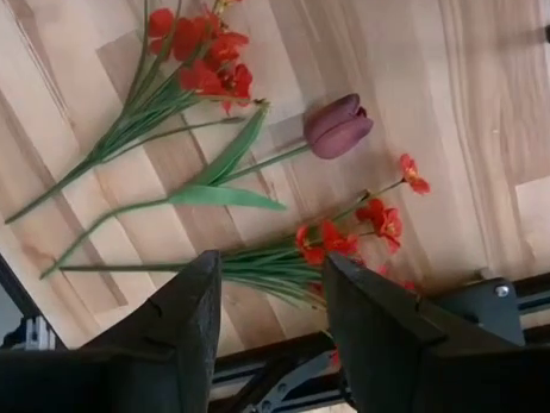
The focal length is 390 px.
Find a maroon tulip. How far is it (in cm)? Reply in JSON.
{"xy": [339, 125], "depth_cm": 26.4}
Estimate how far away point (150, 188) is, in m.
0.329
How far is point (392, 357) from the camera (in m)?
0.067
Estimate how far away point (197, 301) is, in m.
0.073
